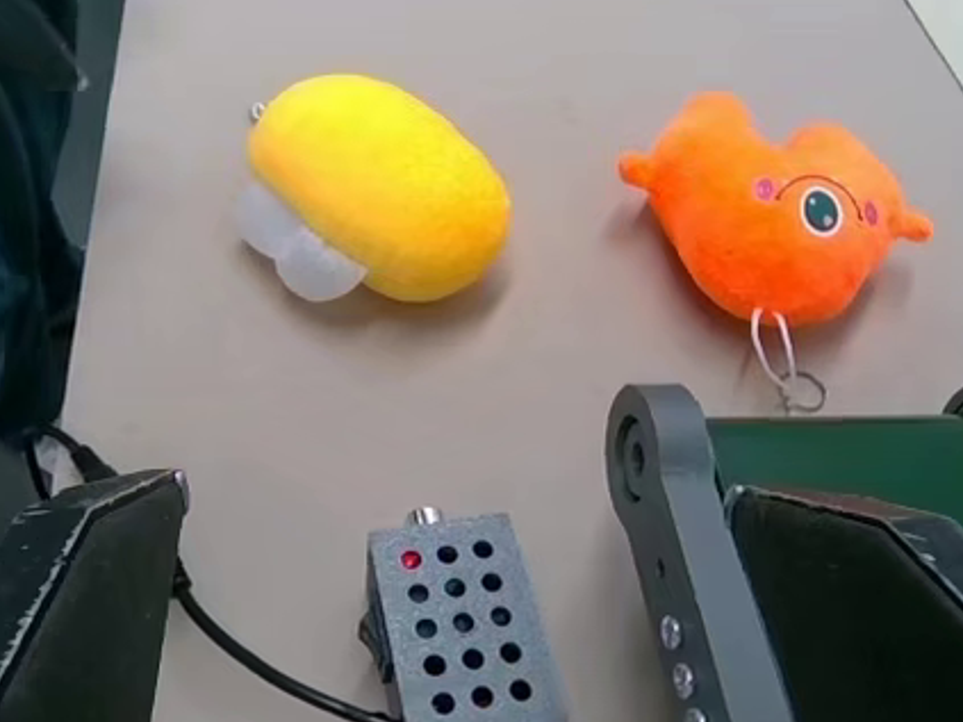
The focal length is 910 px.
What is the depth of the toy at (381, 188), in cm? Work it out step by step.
True size ≈ 8.7 cm
Opposite edges: (252, 185), (507, 191)
Size in pixels = √((507 - 252)² + (191 - 185)²) = 255 px
Depth = focal length · true size / size in pixels = 910 · 8.7 / 255 = 31.0 cm
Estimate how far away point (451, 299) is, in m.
0.320
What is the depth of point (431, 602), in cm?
22.6
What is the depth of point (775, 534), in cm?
9.2
